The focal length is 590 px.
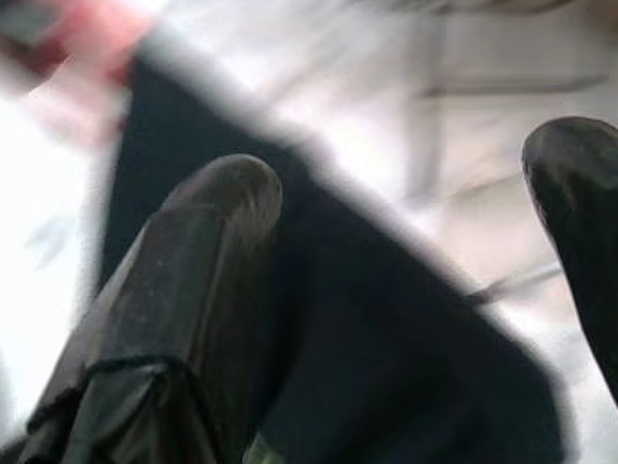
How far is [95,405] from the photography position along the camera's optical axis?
0.073 meters

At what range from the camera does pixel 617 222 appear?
0.228ft

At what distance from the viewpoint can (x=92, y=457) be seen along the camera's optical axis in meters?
0.070

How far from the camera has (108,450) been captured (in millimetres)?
70

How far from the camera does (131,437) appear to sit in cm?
7.1

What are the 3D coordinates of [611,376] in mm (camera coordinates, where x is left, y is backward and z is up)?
(-38, -71, -18)

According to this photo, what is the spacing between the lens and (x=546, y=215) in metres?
0.092

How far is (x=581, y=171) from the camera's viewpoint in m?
0.079

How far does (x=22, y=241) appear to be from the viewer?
3.057 feet

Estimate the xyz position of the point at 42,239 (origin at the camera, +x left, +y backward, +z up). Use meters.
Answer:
(0.412, -0.935, -0.012)

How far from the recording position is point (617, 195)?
0.230 feet
